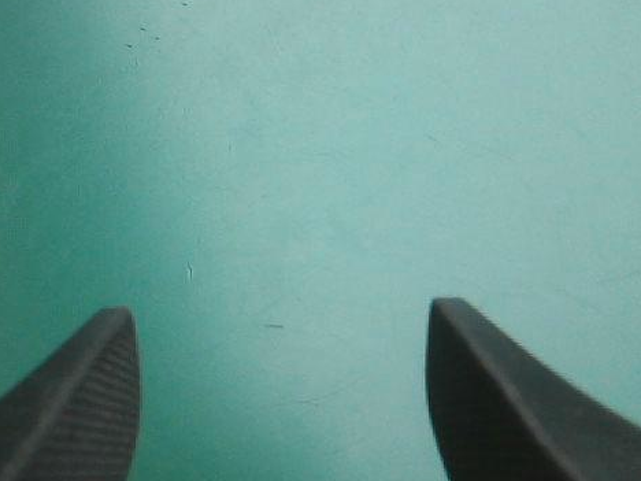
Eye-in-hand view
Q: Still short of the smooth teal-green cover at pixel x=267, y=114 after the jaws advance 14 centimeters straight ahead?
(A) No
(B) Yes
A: (B) Yes
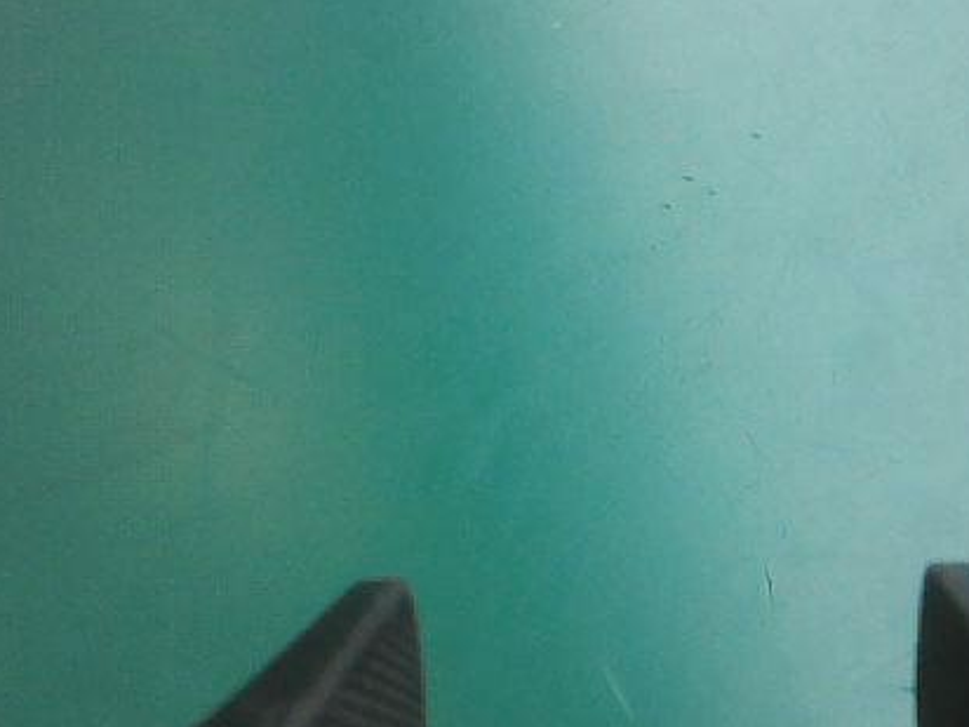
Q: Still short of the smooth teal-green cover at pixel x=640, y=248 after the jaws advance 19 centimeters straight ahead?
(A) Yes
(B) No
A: (A) Yes
